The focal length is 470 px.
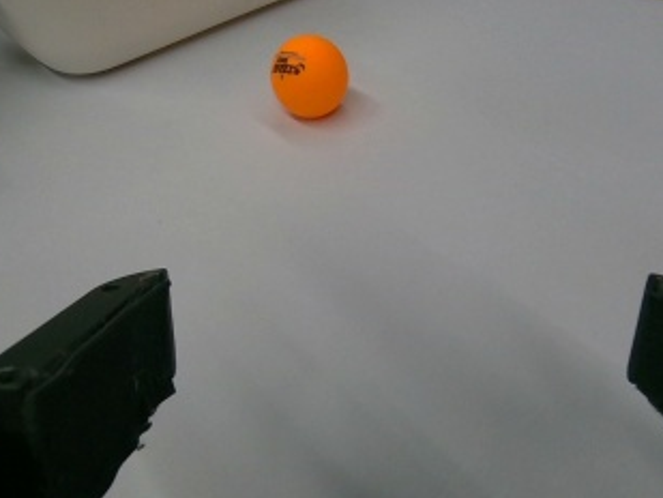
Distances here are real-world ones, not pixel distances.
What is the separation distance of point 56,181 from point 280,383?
0.16 m

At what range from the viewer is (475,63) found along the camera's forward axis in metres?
0.28

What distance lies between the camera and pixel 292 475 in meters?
0.14

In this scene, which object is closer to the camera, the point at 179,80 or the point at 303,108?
the point at 303,108

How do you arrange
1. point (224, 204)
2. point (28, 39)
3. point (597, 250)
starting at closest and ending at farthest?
1. point (597, 250)
2. point (224, 204)
3. point (28, 39)

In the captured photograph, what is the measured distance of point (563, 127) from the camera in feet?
0.75

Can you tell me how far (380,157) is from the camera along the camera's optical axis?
0.23m

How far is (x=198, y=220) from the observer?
207 millimetres

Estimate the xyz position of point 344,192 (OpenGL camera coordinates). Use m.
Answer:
(0.006, 0.026, -0.211)

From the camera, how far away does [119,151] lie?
244 millimetres

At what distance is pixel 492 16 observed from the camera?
320mm

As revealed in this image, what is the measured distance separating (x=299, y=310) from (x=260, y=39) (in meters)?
0.22

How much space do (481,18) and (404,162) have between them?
6.62 inches

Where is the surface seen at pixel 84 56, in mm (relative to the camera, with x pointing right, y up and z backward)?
(-144, 112, -278)

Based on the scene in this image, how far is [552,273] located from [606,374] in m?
0.04

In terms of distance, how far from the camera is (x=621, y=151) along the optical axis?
21.2 centimetres

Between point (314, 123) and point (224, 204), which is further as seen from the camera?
point (314, 123)

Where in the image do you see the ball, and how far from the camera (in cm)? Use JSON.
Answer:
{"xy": [310, 74], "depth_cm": 22.4}
